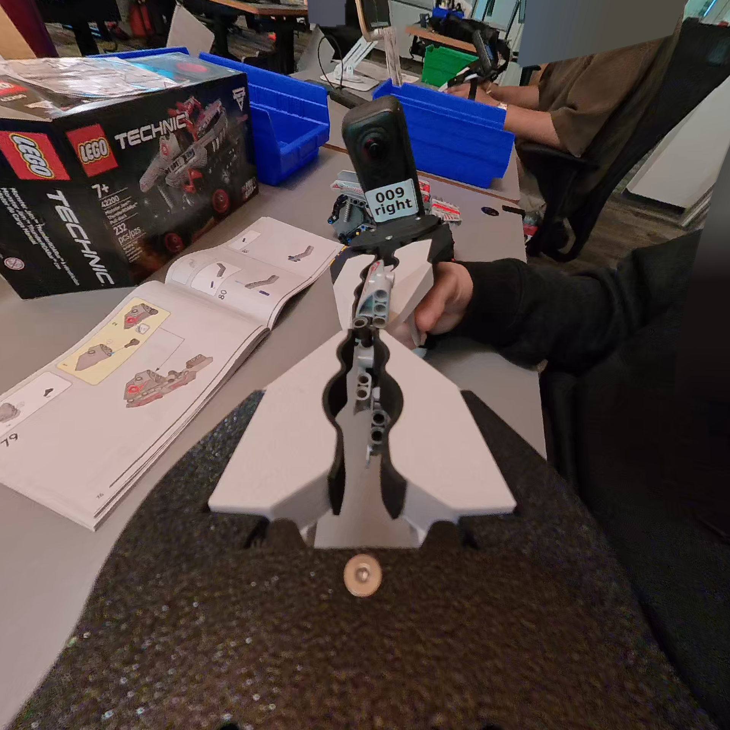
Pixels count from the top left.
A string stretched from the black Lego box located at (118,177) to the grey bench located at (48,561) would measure 28.9cm.
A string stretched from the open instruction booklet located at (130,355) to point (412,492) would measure 28.8cm.
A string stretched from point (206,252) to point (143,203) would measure 6.9cm.
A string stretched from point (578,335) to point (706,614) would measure 23.7cm.
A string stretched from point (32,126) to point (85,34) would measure 221.8cm.
